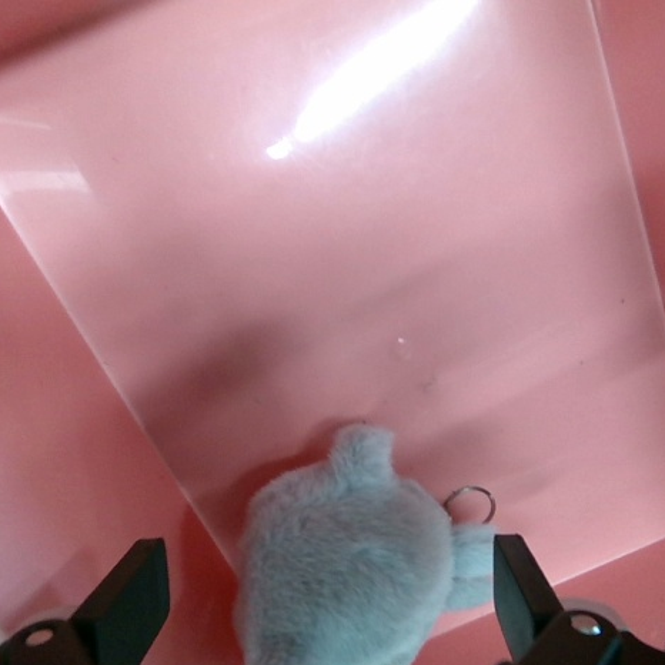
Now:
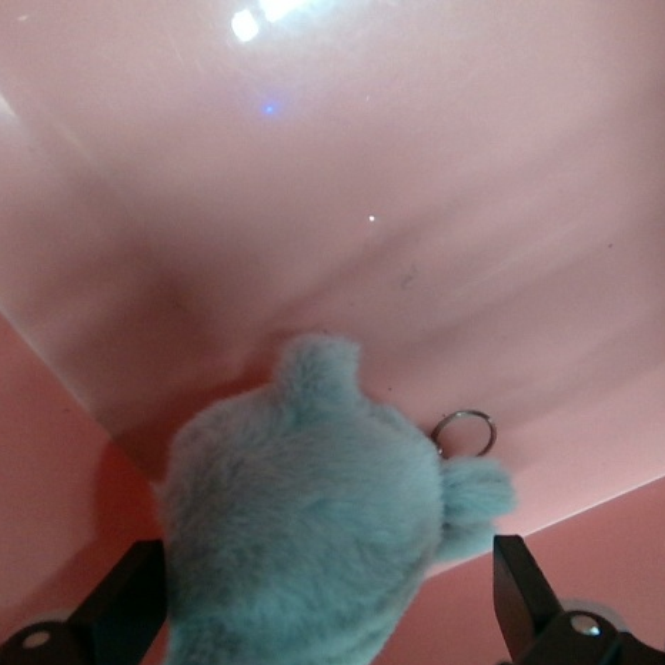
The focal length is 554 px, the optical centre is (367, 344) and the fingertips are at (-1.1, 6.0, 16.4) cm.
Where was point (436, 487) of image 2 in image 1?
[449, 545]
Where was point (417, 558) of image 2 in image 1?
[434, 598]
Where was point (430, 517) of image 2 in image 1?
[444, 567]
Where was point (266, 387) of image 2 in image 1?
[324, 462]
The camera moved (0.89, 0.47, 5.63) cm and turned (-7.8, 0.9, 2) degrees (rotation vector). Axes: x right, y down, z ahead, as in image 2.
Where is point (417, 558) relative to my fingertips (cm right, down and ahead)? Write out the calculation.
Same point in image 1: (434, 598)
Lens distortion: small
With the camera's turn undone = (434, 598) rotated by (7.8, -0.9, -2) degrees = (429, 509)
Parallax in y = 509 - 558 = -49 px
Pixels from centre = 509 - 344 = 165 px
Depth = (focal length · move down - pixels from centre · move ahead) / parallax = (554 · 0.47 - 165 · 5.63) / (-49) = (260.38 - 928.95) / (-49) = -668.57 / (-49) = 13.6 cm
Right of the camera = (x - centre x) · depth / focal length = (417 - 367) · 13.6 / 554 = 1.2 cm
Down from the camera = (y - centre y) · depth / focal length = (558 - 344) · 13.6 / 554 = 5.3 cm
Offset = (right, down, depth) - fingertips = (1.2, 5.3, 13.6) - (-1.1, 6.0, 16.4) = (2.3, -0.7, -2.8) cm
If I closed now, would that point be between the fingertips? maybe
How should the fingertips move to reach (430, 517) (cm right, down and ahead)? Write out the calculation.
Same point in image 1: (444, 567)
Lens distortion: small
With the camera's turn undone = (444, 567) rotated by (7.8, -0.9, -2) degrees = (438, 481)
Parallax in y = 481 - 517 = -36 px
Pixels from centre = 481 - 344 = 137 px
Depth = (focal length · move down - pixels from centre · move ahead) / parallax = (554 · 0.47 - 137 · 5.63) / (-36) = (260.38 - 771.31) / (-36) = -510.93 / (-36) = 14.2 cm
Right of the camera = (x - centre x) · depth / focal length = (430 - 367) · 14.2 / 554 = 1.6 cm
Down from the camera = (y - centre y) · depth / focal length = (517 - 344) · 14.2 / 554 = 4.4 cm
Offset = (right, down, depth) - fingertips = (1.6, 4.4, 14.2) - (-1.1, 6.0, 16.4) = (2.7, -1.6, -2.2) cm
If I closed now, would that point be between the fingertips? maybe
